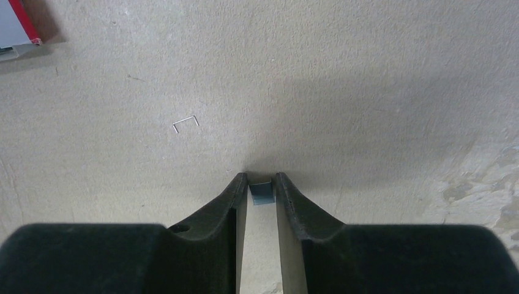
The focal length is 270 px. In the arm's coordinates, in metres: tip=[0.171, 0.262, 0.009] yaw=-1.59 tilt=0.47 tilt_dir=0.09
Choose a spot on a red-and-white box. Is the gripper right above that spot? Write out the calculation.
Red-and-white box: pixel (20, 40)
Spot straight below the gripper: (262, 175)
Gap right in the image ≈ -0.103 m
Gap up in the image ≈ 0.073 m
Image right, in the arm's axes = (cos(yaw), sin(yaw)) = (cos(-1.59), sin(-1.59)) = (-0.019, -1.000)
Image up, in the arm's axes = (-sin(yaw), cos(yaw)) = (1.000, -0.019)
Move = gap right · image right + gap up · image up = -0.103 · (-0.019, -1.000) + 0.073 · (1.000, -0.019) = (0.075, 0.102) m
Target = tip + move = (0.171, 0.262) + (0.075, 0.102) = (0.246, 0.364) m
Distance to move = √(0.075² + 0.102²) = 0.127 m
Lined up (within 0.02 m)? 0.127 ≥ 0.02, so no
